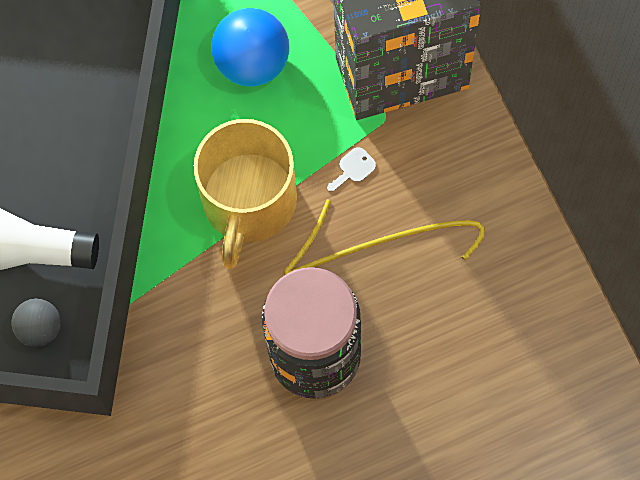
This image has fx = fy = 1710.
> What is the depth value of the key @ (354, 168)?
4.8 feet
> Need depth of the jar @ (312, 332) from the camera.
4.2 feet
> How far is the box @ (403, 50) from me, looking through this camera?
4.5 feet
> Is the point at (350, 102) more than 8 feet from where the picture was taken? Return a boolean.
false
